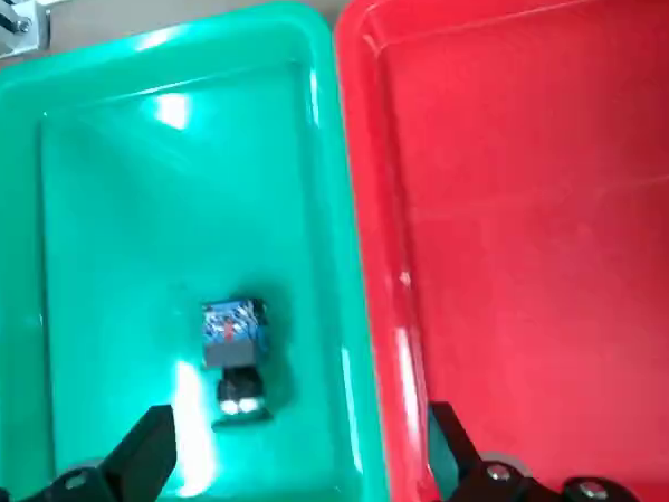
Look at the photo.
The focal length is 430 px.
### What is the distance between the camera and the spot at <146, 135>?
About 31.2 cm.

### What is the distance between the camera and the spot at <231, 210>?
About 29.6 cm.

### What is the distance between the camera and the spot at <312, 73>?
About 27.6 cm.

### What is the distance between the camera and the spot at <609, 431>?
About 24.6 cm.

### What is the distance between the camera and the spot at <313, 122>?
About 28.6 cm.

### What is the distance between the camera and the spot at <248, 295>?
About 28.9 cm.

### The spot at <609, 431> from the spot at <231, 210>, distance?
About 26.7 cm.

### Tell me how far into the scene the spot at <73, 178> sits, measured from the camera.
About 31.8 cm.

